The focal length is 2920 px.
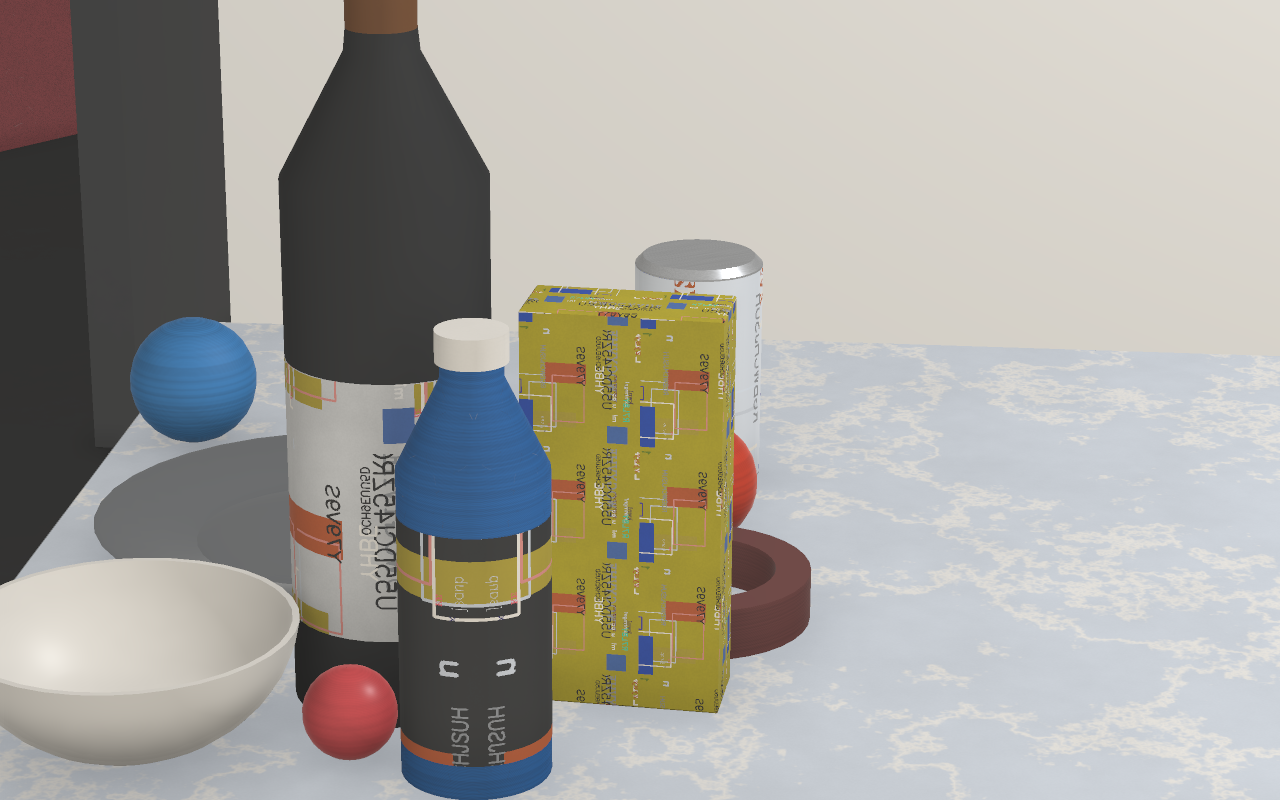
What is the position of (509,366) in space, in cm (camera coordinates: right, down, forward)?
(-7.7, -2.0, 171.9)

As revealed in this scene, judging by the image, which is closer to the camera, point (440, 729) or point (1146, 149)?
point (440, 729)

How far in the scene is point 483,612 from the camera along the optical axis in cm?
116.1

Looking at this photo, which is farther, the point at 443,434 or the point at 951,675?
the point at 951,675

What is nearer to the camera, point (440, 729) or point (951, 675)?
point (440, 729)

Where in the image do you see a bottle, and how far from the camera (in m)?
[474, 579], 1.156 m

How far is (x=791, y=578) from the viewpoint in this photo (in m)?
1.350

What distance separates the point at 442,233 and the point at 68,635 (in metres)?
0.259

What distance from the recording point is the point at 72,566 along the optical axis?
128.7 cm

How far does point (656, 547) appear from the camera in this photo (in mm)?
1246

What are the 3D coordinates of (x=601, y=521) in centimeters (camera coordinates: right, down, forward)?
(-1.6, 5.2, 124.7)

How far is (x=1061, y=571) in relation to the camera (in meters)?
1.424

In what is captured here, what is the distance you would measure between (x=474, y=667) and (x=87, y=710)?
15.5 cm

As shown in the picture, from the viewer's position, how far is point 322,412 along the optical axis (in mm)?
1213

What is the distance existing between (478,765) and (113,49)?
9.102 ft

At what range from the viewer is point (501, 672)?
1171 mm

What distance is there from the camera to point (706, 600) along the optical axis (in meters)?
1.250

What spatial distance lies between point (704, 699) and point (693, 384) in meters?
0.144
